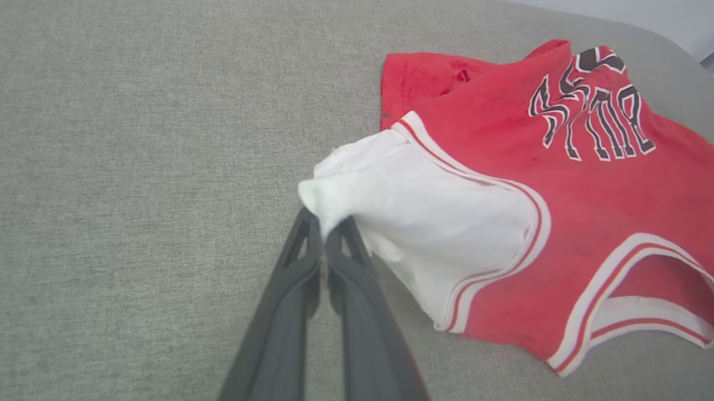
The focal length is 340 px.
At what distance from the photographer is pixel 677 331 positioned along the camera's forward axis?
24.0 centimetres

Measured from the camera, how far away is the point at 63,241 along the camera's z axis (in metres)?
0.155

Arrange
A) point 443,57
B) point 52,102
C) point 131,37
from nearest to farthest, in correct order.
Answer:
1. point 52,102
2. point 131,37
3. point 443,57

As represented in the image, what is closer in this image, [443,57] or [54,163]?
[54,163]

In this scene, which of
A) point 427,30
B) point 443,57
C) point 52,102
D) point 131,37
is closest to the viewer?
point 52,102

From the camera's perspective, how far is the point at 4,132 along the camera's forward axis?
0.558 feet

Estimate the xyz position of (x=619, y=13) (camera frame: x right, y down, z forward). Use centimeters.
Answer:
(56.1, -40.1, 71.4)

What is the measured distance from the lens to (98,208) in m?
0.166

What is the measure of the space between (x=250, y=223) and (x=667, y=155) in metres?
0.346

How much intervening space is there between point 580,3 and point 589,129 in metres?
0.590

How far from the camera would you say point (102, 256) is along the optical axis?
6.19 inches

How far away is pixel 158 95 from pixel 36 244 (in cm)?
10.9

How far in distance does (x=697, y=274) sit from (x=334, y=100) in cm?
28.7

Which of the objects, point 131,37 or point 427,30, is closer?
point 131,37

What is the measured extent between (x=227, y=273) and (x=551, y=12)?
0.495 metres

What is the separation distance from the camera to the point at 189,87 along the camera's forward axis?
0.215 metres

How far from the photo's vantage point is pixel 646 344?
9.02 inches

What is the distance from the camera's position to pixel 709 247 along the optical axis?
254mm

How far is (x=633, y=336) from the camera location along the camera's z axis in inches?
8.99

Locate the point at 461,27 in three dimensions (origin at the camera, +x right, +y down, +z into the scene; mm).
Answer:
(106, -176, 342)

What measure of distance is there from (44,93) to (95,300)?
0.453 ft

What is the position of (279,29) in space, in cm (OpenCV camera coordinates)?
(-6.4, -14.1, 26.8)

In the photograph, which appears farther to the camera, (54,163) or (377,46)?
(377,46)
